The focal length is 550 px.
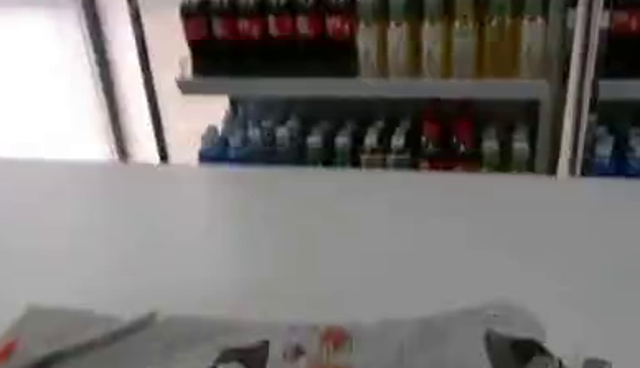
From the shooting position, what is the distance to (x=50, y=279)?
408 mm

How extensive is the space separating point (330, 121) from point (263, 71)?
24.5 centimetres

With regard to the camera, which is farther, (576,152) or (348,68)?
(348,68)

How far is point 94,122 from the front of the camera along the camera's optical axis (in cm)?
235.5

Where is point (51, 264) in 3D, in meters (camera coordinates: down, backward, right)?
(0.062, -0.430, -0.203)

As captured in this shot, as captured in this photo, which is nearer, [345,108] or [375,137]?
[375,137]

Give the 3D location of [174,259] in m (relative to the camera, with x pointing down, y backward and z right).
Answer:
(0.058, -0.421, -0.110)

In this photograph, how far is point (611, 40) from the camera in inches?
44.41

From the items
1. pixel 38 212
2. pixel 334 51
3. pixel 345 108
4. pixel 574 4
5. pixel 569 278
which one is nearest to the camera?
pixel 569 278

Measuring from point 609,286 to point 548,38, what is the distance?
948 millimetres

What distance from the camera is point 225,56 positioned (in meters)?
1.403

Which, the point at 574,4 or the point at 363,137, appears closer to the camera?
the point at 574,4

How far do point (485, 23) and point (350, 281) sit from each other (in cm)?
98.3

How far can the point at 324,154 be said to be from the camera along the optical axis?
1392 millimetres

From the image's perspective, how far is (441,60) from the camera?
4.046 feet

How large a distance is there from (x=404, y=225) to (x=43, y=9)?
2.204m

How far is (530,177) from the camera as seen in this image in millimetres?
511

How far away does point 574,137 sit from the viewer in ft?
3.606

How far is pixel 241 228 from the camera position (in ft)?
1.514

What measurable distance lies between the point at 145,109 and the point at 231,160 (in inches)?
36.51

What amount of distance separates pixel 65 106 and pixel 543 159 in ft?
6.373

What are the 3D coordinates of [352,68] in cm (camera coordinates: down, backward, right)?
(-26.9, -131.8, 7.9)

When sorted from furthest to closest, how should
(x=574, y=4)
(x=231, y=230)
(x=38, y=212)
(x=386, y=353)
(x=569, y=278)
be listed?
(x=574, y=4) > (x=38, y=212) > (x=231, y=230) > (x=569, y=278) > (x=386, y=353)
